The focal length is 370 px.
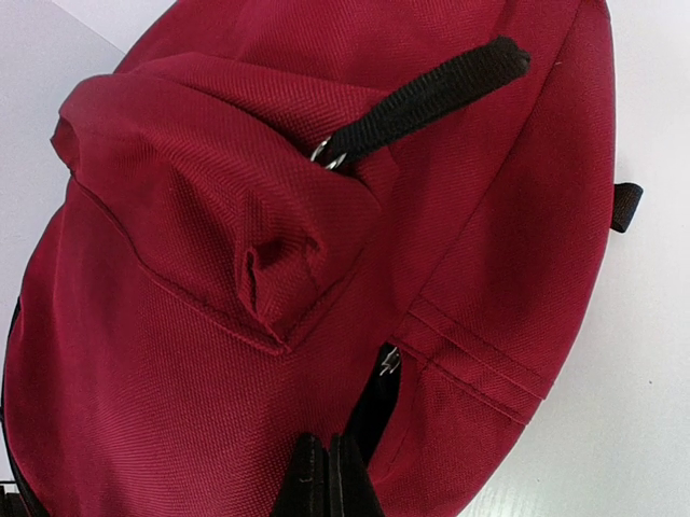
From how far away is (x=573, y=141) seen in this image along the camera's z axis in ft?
0.408

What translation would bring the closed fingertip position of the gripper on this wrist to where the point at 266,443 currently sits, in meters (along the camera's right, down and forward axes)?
(-0.021, -0.003, -0.005)

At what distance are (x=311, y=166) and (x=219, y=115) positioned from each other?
0.033m

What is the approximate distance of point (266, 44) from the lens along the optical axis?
11.2cm

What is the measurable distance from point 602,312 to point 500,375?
0.081 metres

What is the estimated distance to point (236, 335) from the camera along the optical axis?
9.3 centimetres

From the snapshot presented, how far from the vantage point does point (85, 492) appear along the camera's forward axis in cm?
12.3

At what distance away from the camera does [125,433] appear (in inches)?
4.14

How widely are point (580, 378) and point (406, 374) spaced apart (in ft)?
0.324

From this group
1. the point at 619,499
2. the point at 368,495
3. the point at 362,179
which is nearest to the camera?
the point at 368,495

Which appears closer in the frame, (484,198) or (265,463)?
(265,463)

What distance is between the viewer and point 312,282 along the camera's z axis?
0.286 ft

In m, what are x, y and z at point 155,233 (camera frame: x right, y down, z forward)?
(-0.059, -0.008, 0.111)

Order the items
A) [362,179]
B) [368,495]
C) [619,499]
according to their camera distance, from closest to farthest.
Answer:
[368,495] → [362,179] → [619,499]

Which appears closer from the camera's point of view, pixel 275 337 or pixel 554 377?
pixel 275 337

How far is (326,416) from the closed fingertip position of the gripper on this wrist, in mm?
10

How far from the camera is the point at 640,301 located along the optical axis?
0.467 ft

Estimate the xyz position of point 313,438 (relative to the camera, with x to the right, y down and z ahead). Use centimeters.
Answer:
(-0.6, 4.6, 8.7)

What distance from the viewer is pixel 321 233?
8.2cm

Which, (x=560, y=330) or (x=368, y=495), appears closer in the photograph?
(x=368, y=495)

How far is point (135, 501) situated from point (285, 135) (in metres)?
0.135

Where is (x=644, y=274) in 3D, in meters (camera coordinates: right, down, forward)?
(0.156, 0.008, 0.145)

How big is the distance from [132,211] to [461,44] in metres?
0.134

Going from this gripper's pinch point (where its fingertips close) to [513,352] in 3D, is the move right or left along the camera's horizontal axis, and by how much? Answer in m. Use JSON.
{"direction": "right", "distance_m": 0.062}

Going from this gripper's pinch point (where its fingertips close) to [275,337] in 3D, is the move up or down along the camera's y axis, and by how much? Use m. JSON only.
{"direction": "up", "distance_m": 0.032}

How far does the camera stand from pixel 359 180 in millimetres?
87

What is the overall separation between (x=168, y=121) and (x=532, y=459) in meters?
0.208
